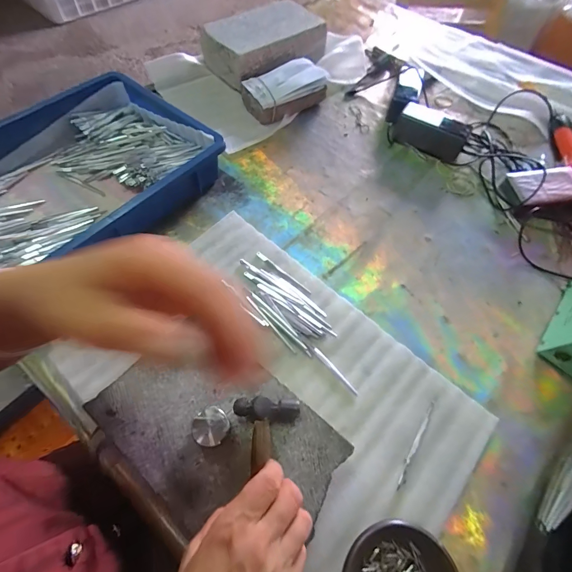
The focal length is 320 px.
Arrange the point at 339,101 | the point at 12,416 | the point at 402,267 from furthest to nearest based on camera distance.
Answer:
the point at 339,101 → the point at 12,416 → the point at 402,267

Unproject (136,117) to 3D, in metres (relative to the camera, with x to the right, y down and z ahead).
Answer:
(-0.281, -0.317, 0.609)

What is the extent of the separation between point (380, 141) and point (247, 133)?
0.871 feet

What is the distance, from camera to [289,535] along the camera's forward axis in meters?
0.25

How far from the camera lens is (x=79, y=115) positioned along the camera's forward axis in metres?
0.57

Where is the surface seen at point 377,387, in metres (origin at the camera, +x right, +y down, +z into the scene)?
(0.116, 0.127, 0.407)

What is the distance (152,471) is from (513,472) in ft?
1.30

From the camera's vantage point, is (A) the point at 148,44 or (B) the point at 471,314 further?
(A) the point at 148,44

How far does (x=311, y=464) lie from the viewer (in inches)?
12.39

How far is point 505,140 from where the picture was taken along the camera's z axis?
66.3cm

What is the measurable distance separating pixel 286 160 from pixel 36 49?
2.03m

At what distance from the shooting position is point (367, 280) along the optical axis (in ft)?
1.59

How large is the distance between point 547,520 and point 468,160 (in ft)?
1.86

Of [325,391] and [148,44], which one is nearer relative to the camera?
[325,391]

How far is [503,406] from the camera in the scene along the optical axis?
1.319ft

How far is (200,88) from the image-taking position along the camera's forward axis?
2.309ft

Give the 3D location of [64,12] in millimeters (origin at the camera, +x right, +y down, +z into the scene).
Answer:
(-1292, -1598, 1893)

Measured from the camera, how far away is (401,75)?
2.221 feet

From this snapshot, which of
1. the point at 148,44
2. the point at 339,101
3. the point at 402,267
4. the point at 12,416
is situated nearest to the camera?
the point at 402,267

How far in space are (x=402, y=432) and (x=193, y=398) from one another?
0.803 ft

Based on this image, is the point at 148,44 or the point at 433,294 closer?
the point at 433,294

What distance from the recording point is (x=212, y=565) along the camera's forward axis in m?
0.22

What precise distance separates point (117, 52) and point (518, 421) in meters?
2.32
